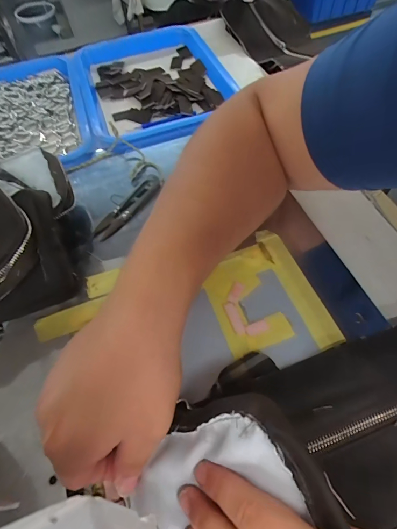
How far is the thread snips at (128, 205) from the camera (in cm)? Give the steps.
Endpoints: (95, 238), (159, 178)
Physical size ≈ 10.2 cm
Size in the image = √((159 − 95)² + (238 − 178)²) = 88 px
Focal length ≈ 300 px
Distance from the camera = focal length × physical size ÷ size in the image = 300 × 10.2 ÷ 88 = 34.8 cm
